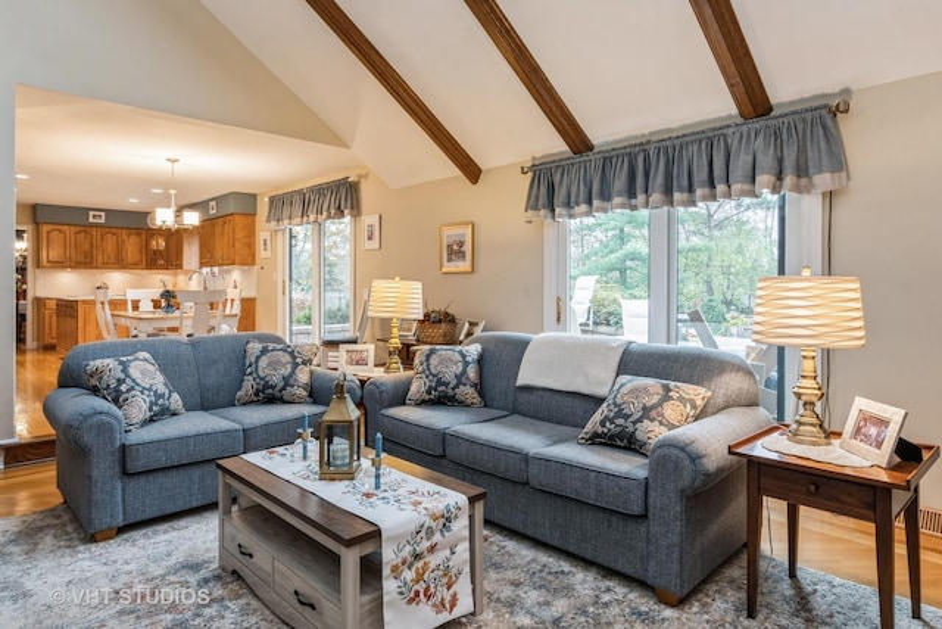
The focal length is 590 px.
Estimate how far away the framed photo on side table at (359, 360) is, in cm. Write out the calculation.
Endpoints: (338, 358), (374, 358)
Real size ≈ 26.7 cm
Apparent size = 374 - 338 = 36 px
Depth = focal length × real size / apparent size = 590 × 26.7 / 36 = 437.6 cm
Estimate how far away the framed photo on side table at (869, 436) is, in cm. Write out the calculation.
Endpoints: (890, 405), (873, 465)
Real size ≈ 21.2 cm
Apparent size = √((890 - 873)² + (465 - 405)²) = 62 px
Depth = focal length × real size / apparent size = 590 × 21.2 / 62 = 201.7 cm
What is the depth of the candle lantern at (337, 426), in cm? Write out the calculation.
Endpoints: (340, 374), (340, 480)
Real size ≈ 39.1 cm
Apparent size = 480 - 374 = 106 px
Depth = focal length × real size / apparent size = 590 × 39.1 / 106 = 217.6 cm
